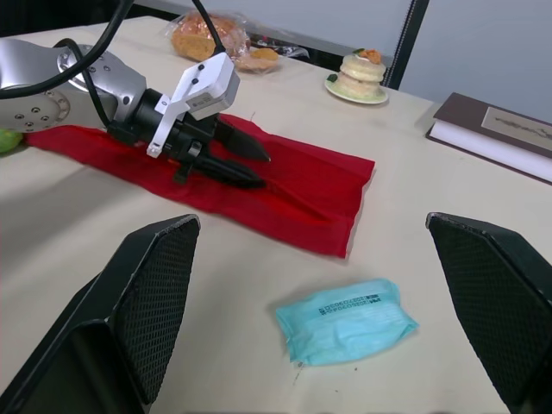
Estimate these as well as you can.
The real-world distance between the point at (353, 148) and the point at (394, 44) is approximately 49.3 cm.
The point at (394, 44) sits 80.3 cm from the camera.
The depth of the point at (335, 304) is 23.4 cm.
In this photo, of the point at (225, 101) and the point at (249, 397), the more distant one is the point at (225, 101).
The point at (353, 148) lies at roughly 46.3 cm from the camera.
